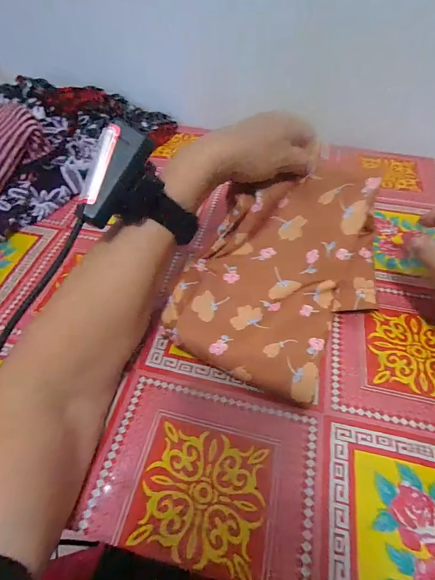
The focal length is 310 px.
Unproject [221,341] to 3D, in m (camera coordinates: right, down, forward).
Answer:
(0.003, 0.043, 0.257)

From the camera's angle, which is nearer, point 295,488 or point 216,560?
point 216,560

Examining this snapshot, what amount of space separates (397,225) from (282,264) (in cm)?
18.4

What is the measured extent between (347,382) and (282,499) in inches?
4.17

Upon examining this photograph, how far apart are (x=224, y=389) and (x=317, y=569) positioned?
12.8 centimetres

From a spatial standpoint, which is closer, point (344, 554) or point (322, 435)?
point (344, 554)

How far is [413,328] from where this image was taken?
0.295 meters

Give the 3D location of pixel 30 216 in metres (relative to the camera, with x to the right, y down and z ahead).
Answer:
(-0.233, -0.092, 0.386)

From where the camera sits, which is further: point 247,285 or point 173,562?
point 247,285

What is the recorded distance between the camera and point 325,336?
271 millimetres

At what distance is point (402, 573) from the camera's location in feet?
0.621

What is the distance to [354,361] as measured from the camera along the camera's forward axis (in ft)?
0.905

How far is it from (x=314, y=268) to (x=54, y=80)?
682 mm

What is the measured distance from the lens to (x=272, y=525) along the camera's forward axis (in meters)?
0.208

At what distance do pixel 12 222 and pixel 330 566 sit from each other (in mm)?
441

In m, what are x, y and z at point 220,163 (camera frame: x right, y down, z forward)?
(0.002, -0.100, 0.245)

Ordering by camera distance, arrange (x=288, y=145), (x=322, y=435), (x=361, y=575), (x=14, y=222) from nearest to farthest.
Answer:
1. (x=361, y=575)
2. (x=322, y=435)
3. (x=288, y=145)
4. (x=14, y=222)

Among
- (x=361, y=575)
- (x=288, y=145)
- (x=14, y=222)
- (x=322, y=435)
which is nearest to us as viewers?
(x=361, y=575)

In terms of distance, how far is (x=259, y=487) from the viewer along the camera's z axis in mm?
222

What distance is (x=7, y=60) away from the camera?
1.833 feet

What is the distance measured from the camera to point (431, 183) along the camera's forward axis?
0.433 metres

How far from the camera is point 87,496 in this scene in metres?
0.216

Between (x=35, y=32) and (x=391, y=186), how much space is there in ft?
2.255
